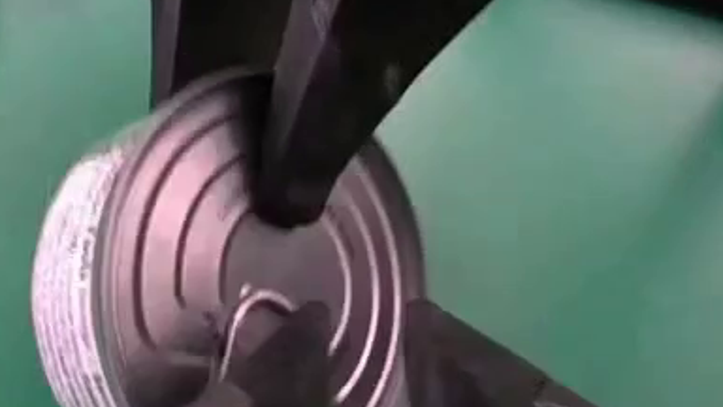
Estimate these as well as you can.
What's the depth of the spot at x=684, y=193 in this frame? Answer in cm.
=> 26 cm
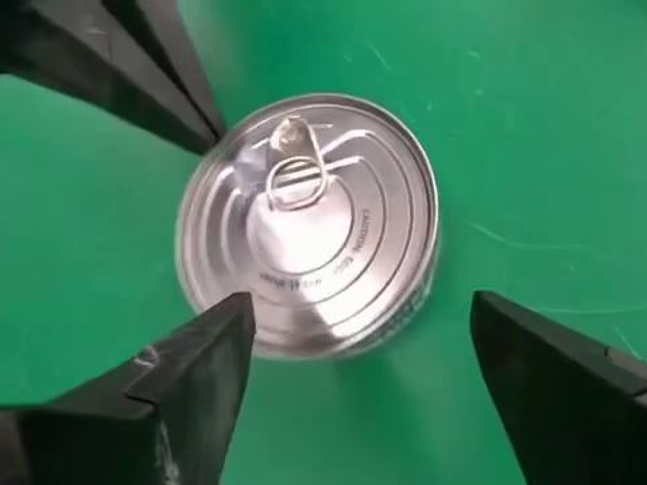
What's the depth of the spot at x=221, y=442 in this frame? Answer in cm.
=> 8 cm
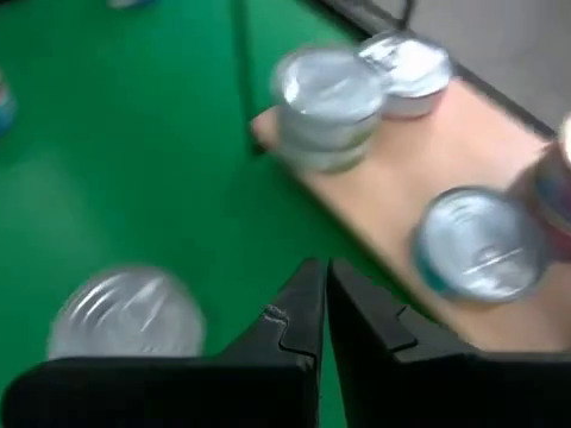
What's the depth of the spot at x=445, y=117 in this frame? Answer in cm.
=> 35 cm
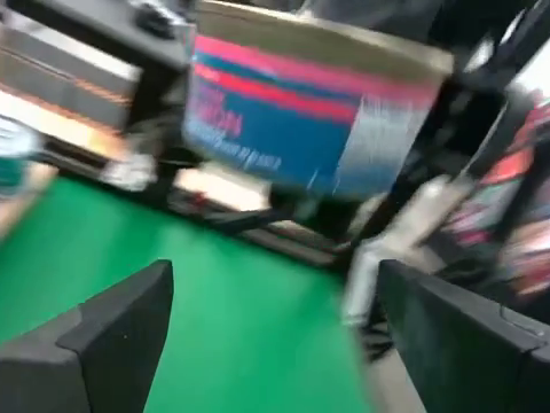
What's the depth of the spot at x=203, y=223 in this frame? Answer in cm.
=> 62 cm
